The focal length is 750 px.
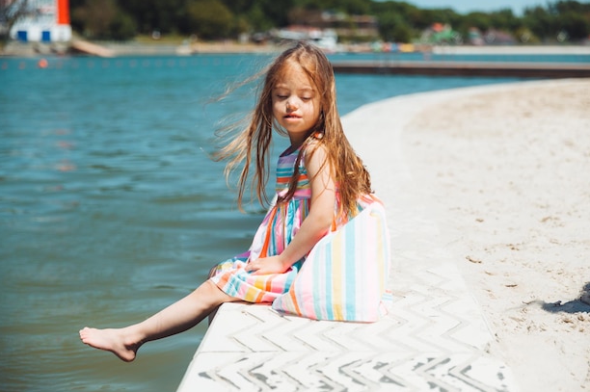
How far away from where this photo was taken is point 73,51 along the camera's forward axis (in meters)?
78.2

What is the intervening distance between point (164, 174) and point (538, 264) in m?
5.33

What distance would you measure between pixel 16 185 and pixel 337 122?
5755 millimetres

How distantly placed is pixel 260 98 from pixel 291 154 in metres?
0.27

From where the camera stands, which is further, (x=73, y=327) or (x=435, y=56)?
(x=435, y=56)

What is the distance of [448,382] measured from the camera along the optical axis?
225cm

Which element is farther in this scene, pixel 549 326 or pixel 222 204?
pixel 222 204

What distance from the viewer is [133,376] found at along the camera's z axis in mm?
3291

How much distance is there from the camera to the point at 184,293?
442cm

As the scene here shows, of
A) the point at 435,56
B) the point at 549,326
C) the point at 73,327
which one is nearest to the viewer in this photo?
the point at 549,326

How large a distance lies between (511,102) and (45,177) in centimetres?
866

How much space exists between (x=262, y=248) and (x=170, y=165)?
20.1ft

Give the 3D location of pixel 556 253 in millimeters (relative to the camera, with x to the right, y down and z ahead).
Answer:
(1367, 302, 3924)

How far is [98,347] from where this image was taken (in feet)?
9.44

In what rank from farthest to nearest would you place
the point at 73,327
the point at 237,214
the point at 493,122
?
the point at 493,122, the point at 237,214, the point at 73,327

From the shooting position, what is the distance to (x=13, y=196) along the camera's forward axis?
7.30m

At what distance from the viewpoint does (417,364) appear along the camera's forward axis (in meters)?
2.38

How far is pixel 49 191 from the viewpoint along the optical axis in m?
7.51

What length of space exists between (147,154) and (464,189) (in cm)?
534

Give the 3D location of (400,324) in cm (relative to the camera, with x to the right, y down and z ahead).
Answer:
(39, 47, 275)

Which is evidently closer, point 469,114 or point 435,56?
point 469,114

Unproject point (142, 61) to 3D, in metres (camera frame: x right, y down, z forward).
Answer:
(-13.76, -12.15, 67.72)

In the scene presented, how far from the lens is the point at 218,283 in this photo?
296 cm
